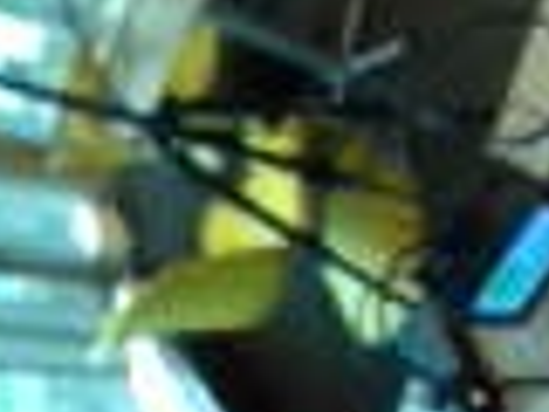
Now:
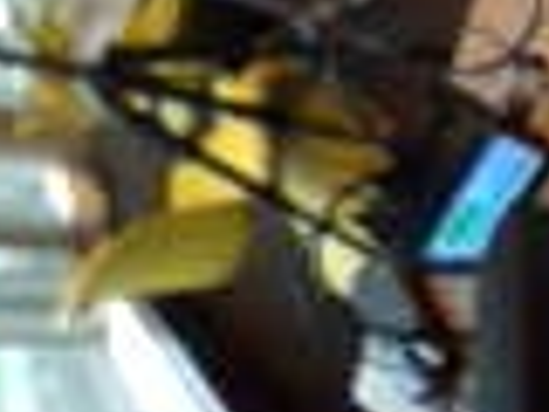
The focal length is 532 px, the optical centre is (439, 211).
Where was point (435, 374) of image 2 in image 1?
out of view
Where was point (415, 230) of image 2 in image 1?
[461, 285]
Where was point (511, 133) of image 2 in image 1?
out of view
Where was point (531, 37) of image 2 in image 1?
out of view
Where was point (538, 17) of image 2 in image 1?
out of view
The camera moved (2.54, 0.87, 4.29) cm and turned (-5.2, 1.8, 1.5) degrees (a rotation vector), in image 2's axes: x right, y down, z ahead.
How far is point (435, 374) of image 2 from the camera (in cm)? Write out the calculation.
Match in image 1: out of view, so can't triangulate
Depth by eye ≈ 46.0 cm
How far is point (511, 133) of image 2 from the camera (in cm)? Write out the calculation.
Match in image 1: out of view, so can't triangulate
Depth by eye ≈ 37.1 cm
